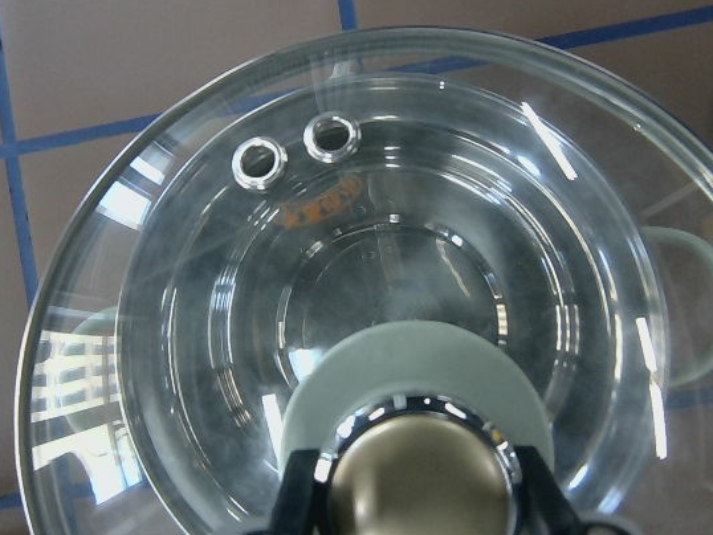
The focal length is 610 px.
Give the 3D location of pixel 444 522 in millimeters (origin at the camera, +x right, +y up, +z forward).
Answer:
(19, -54, 130)

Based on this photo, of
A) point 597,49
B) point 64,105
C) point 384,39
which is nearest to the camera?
point 384,39

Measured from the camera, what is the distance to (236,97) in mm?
198

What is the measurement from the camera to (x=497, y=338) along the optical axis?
272 mm

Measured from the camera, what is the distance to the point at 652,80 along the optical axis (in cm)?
36.9

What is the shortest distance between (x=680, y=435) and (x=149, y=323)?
7.87 inches

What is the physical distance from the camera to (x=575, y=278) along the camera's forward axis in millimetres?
241

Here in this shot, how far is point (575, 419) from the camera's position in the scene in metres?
0.25

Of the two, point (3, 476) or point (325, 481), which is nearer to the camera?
point (325, 481)

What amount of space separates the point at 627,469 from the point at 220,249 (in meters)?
0.18

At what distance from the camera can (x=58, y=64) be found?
409mm

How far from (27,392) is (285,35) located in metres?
0.28

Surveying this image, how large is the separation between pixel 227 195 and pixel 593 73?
0.13 m

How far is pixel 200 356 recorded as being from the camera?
0.24 m

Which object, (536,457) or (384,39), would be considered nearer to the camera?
(536,457)

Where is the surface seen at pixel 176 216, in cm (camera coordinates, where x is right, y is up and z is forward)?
(-6.2, 1.8, 21.3)

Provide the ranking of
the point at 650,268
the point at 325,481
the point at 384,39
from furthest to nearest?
the point at 650,268
the point at 384,39
the point at 325,481

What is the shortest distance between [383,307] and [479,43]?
4.87 inches

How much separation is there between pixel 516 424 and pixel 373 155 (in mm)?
113

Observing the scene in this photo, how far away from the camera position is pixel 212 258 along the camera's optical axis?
9.09 inches

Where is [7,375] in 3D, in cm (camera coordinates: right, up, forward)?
(-23.3, -7.2, 41.5)

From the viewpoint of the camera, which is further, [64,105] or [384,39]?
[64,105]

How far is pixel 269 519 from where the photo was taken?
0.12 meters
